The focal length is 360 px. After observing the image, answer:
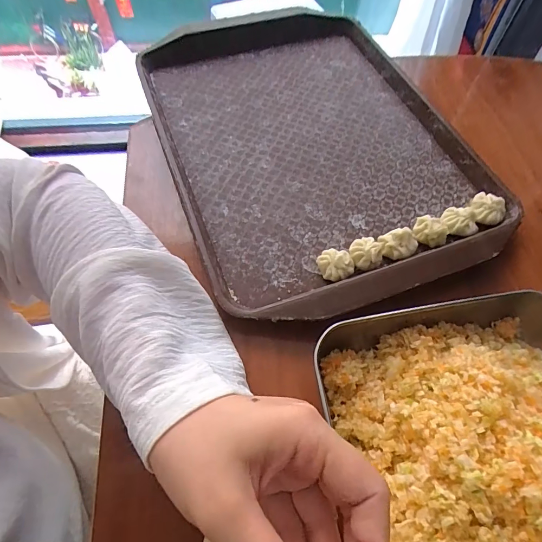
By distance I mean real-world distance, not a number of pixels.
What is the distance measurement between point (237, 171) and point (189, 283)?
15.5cm

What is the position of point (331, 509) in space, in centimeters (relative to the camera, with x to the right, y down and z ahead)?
(3.1, 12.2, 18.3)

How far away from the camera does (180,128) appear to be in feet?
1.337

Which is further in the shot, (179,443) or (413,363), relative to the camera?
(413,363)

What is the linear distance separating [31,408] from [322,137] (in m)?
0.453

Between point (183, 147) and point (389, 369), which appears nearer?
point (389, 369)

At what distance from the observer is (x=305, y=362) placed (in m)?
0.280

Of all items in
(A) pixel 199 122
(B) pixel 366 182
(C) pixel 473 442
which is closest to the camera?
(C) pixel 473 442

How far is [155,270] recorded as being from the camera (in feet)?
0.852

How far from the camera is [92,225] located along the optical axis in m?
0.261

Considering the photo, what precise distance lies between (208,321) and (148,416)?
103 mm

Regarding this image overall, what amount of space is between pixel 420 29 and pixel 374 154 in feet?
3.511

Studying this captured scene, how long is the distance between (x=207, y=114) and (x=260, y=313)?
0.265 metres

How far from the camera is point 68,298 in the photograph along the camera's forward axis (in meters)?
0.238

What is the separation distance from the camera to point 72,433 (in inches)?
15.71

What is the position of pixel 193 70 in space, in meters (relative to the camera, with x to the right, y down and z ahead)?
(-0.100, -0.258, 0.469)

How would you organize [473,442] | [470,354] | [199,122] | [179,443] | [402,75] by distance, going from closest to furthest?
1. [179,443]
2. [473,442]
3. [470,354]
4. [199,122]
5. [402,75]

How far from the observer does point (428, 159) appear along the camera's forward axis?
40.0cm

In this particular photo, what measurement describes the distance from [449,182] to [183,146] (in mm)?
287

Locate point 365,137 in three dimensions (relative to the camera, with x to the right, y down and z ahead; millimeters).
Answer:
(108, -152, 413)

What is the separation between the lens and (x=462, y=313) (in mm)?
278

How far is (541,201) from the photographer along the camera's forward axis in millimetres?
380
